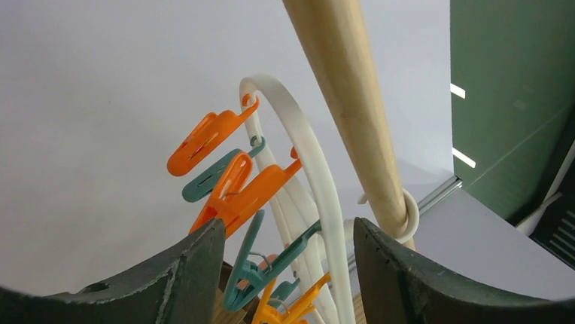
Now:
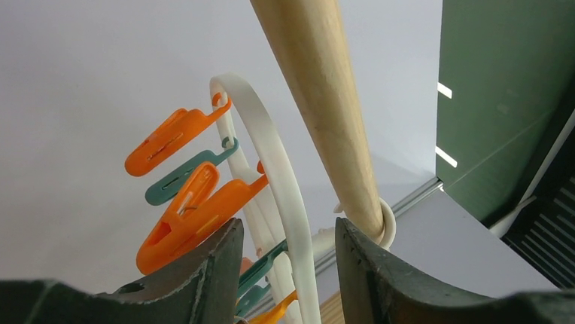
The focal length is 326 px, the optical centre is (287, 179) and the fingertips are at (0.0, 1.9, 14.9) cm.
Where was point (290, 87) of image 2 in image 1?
[318, 78]
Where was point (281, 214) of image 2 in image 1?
[314, 195]
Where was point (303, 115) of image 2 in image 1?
[329, 104]
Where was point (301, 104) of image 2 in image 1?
[328, 93]
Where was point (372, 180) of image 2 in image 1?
[394, 166]
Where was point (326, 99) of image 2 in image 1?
[351, 87]
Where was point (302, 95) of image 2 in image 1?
[329, 84]
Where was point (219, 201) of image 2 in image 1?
[257, 186]
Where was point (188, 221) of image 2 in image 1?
[232, 205]
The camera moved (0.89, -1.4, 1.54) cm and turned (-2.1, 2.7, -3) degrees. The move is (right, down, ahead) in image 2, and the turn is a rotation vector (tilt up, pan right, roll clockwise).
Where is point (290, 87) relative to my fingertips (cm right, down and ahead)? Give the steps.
Same point in image 1: (318, 78)
Lens distortion: small, but the parallax is too slight for a reliable depth
Depth ~ 13.8 cm
Right of the camera = (x - centre x) * depth / focal length = (290 - 287) * 13.8 / 326 = 0.1 cm
Down from the camera = (y - centre y) * depth / focal length = (87 - 179) * 13.8 / 326 = -3.9 cm
From the fingertips = (right, down, depth) - fingertips = (0.1, -3.9, 13.8) - (0.0, 1.9, 14.9) = (0.1, -5.8, -1.1) cm
Would the fingertips close on that exact spot? no
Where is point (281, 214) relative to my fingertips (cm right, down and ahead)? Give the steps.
Same point in image 1: (314, 195)
Lens distortion: small
Corrected for the turn = (314, 195) rotated by (2.1, -2.7, 3) degrees = (298, 184)
Shift in y = 184 - 214 = -30 px
Pixels from centre = 184 - 179 = 5 px
Depth = (focal length * move down - pixels from centre * move ahead) / shift = (326 * (-1.4) - 5 * 1.54) / (-30) = (-456.4 - 7.7) / (-30) = -464.1 / (-30) = 15.5 cm
Right of the camera = (x - centre x) * depth / focal length = (281 - 287) * 15.5 / 326 = -0.3 cm
Down from the camera = (y - centre y) * depth / focal length = (214 - 179) * 15.5 / 326 = 1.7 cm
From the fingertips = (right, down, depth) - fingertips = (-0.3, 1.7, 15.5) - (0.0, 1.9, 14.9) = (-0.3, -0.2, 0.6) cm
Would the fingertips close on that exact spot? maybe
